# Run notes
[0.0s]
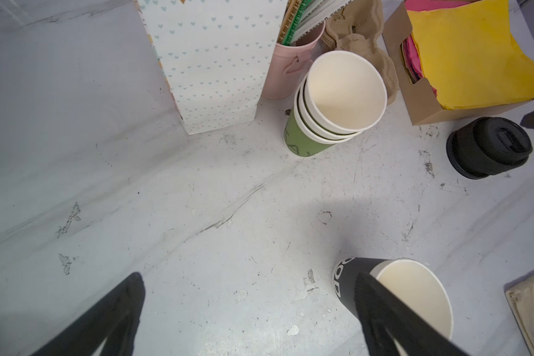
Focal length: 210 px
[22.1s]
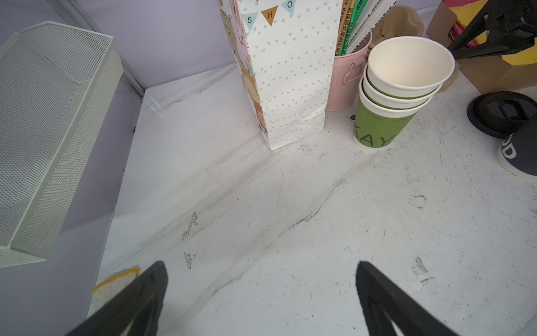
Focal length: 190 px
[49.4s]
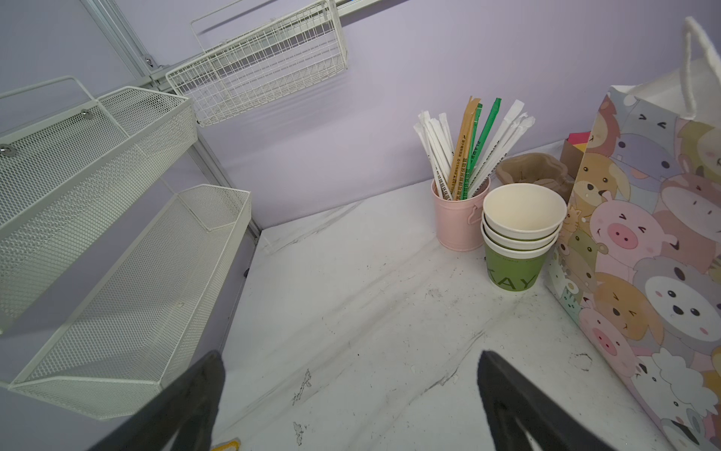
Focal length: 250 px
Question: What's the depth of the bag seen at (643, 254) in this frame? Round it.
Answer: 22 cm

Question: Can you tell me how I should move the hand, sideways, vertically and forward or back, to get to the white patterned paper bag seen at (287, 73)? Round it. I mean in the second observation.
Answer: Right 4 cm, up 8 cm, forward 22 cm

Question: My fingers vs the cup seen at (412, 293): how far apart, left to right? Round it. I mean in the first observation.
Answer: Right 19 cm

